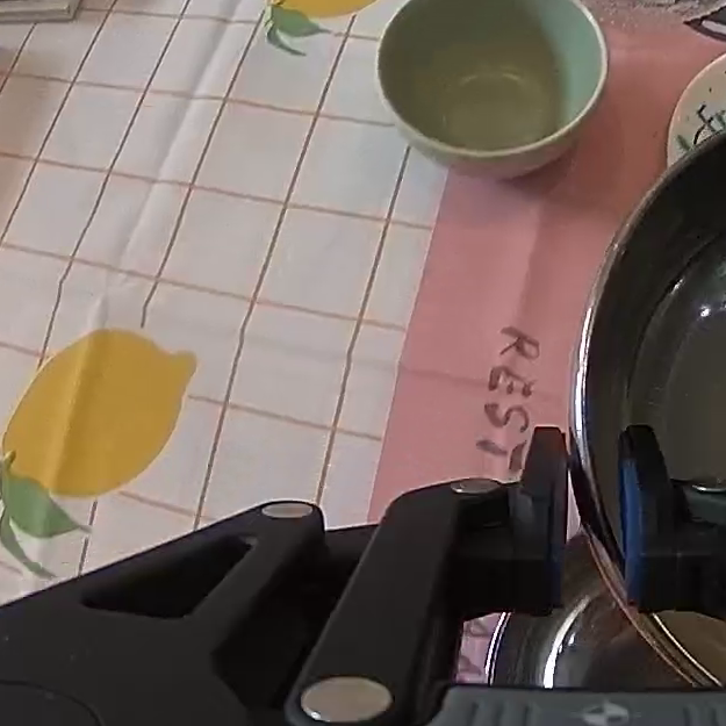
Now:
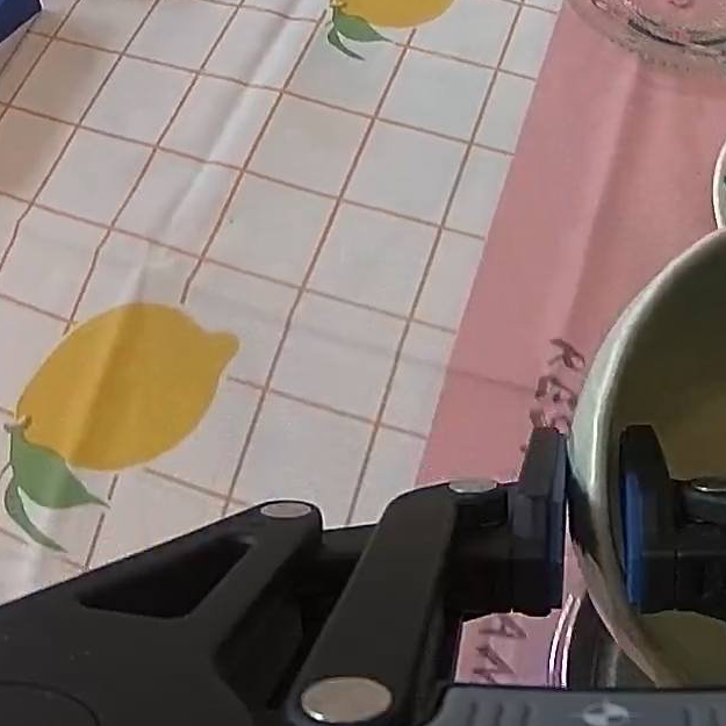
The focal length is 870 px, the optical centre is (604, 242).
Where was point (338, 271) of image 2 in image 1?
[288, 277]
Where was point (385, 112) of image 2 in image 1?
[327, 107]
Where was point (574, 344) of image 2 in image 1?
[527, 331]
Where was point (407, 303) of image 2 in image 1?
[356, 304]
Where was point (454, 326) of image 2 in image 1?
[404, 324]
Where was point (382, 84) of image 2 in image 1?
[323, 78]
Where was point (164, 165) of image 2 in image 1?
[118, 189]
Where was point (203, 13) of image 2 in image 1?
[147, 29]
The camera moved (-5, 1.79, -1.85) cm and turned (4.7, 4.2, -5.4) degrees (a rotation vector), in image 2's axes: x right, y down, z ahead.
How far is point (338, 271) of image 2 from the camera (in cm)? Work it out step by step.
Same point in image 1: (288, 277)
Lens distortion: too large to triangulate
Depth by eye ≈ 36.5 cm
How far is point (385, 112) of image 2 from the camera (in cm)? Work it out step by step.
Same point in image 1: (327, 107)
Lens distortion: too large to triangulate
Depth by eye ≈ 41.0 cm
